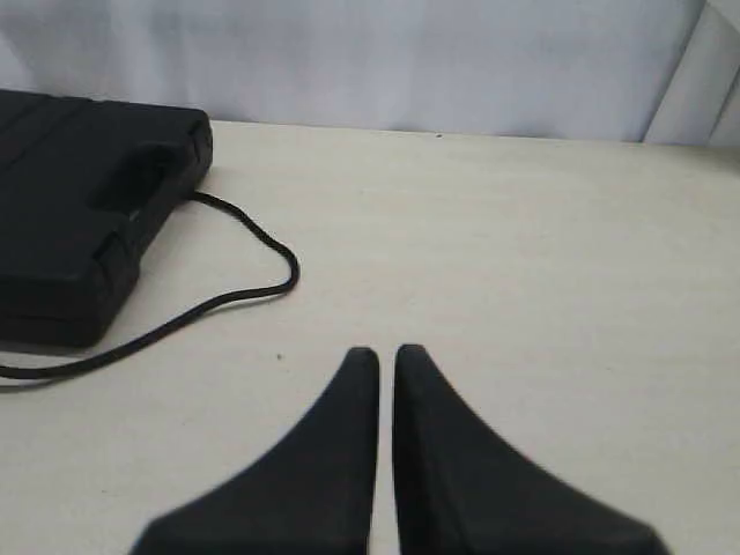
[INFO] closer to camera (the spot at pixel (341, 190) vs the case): the case
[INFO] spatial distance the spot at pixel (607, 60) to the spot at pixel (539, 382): 483 millimetres
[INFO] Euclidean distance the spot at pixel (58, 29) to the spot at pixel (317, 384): 536 millimetres
